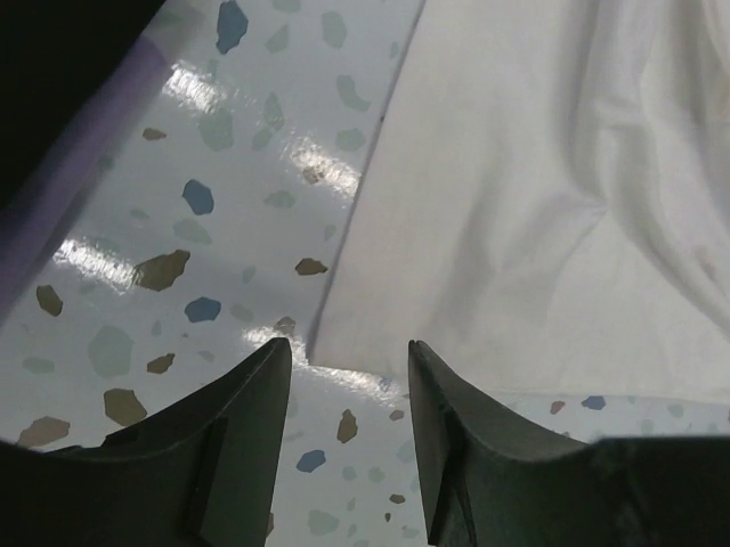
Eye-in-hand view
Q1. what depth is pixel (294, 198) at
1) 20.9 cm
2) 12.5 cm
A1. 1)

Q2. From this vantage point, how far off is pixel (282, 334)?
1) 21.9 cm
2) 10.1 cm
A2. 1)

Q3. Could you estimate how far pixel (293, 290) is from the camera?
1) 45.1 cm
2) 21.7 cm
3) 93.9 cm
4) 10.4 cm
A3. 2)

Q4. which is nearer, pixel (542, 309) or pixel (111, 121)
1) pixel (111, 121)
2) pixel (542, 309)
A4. 1)

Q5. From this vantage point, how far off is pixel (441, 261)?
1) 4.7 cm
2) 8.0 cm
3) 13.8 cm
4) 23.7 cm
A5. 4)

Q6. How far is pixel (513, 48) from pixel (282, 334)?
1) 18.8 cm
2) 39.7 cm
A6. 1)

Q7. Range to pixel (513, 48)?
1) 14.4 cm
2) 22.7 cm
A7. 2)

